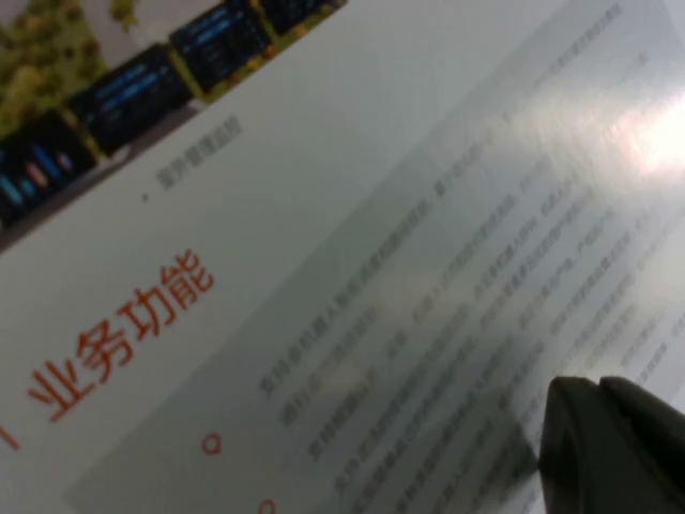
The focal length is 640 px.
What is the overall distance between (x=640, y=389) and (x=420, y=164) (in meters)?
0.052

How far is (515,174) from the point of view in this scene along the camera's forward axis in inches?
4.45

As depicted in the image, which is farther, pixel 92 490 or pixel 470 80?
pixel 470 80

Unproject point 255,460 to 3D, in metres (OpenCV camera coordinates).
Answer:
(-0.013, 0.030, 0.100)

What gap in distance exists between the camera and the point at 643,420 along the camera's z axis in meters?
0.094

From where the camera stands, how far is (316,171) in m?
0.094

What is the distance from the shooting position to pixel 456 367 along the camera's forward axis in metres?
0.123

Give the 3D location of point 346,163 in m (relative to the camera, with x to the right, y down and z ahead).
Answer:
(0.001, -0.015, 0.096)

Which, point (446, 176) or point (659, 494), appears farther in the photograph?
point (446, 176)

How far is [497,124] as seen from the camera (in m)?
0.111

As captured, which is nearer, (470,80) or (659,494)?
(659,494)

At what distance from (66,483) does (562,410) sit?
0.072 metres

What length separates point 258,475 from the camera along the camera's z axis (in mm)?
100

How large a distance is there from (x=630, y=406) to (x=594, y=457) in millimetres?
18

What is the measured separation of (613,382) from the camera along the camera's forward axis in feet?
0.355

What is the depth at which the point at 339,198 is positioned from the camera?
0.313 ft

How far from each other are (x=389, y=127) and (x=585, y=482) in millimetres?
56

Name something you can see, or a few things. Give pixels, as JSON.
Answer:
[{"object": "orange heading", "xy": [118, 343]}]
